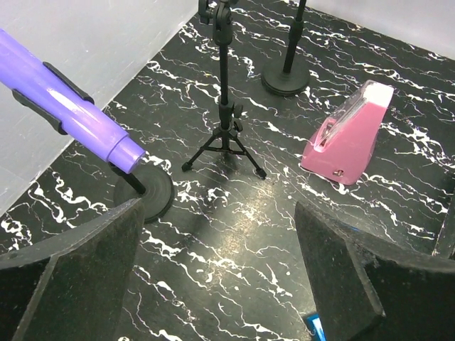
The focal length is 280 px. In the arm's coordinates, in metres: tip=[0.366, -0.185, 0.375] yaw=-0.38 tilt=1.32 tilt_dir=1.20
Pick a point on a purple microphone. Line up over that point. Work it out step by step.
Purple microphone: at (38, 85)
Spot straight below the gripper: (227, 274)
Offset right in the image ≈ -0.144 m
Offset up in the image ≈ 0.108 m
Image right, in the arm's axes = (cos(yaw), sin(yaw)) = (cos(-0.38), sin(-0.38)) = (0.929, -0.371)
Image up, in the arm's axes = (-sin(yaw), cos(yaw)) = (0.371, 0.929)
Move = offset right × image right + offset up × image up = -0.144 × (0.929, -0.371) + 0.108 × (0.371, 0.929) = (-0.094, 0.154) m
Goal = tip + move = (0.366, -0.185) + (-0.094, 0.154) = (0.272, -0.031) m
Distance to move = √((-0.094)² + 0.154²) = 0.180 m
Lined up already (within 0.02 m)? 0.180 ≥ 0.02, so no
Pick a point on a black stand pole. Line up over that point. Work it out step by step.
Black stand pole: at (151, 184)
Spot straight below the gripper: (227, 274)
Offset right in the image ≈ -0.143 m
Offset up in the image ≈ 0.159 m
Image right, in the arm's axes = (cos(yaw), sin(yaw)) = (cos(-0.38), sin(-0.38)) = (0.929, -0.371)
Image up, in the arm's axes = (-sin(yaw), cos(yaw)) = (0.371, 0.929)
Move = offset right × image right + offset up × image up = -0.143 × (0.929, -0.371) + 0.159 × (0.371, 0.929) = (-0.074, 0.201) m
Goal = tip + move = (0.366, -0.185) + (-0.074, 0.201) = (0.292, 0.016) m
Distance to move = √((-0.074)² + 0.201²) = 0.214 m
Lined up already (within 0.02 m)? 0.214 ≥ 0.02, so no
